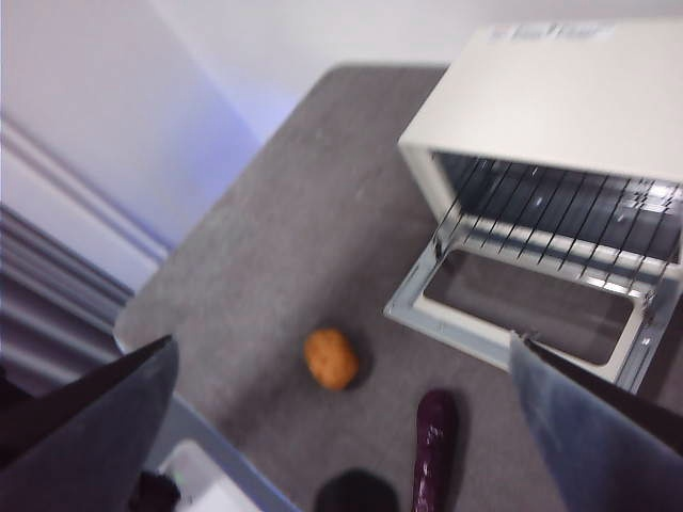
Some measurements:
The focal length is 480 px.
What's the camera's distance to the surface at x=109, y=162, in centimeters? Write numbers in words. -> one hundred forty-six centimetres
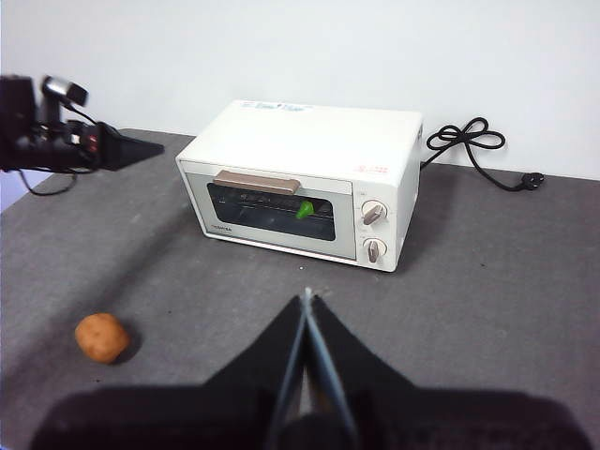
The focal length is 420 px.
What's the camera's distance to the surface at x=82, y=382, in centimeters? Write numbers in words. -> sixty-one centimetres
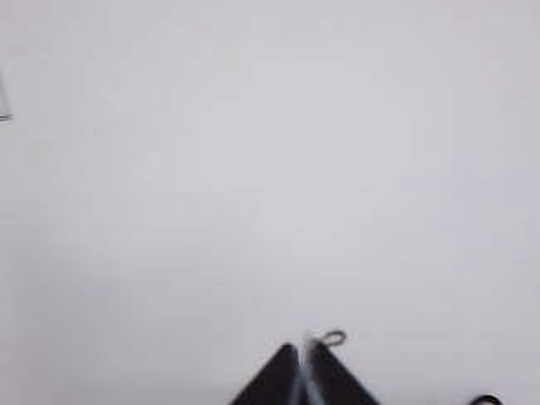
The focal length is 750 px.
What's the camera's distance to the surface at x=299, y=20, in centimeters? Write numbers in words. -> seventy-five centimetres
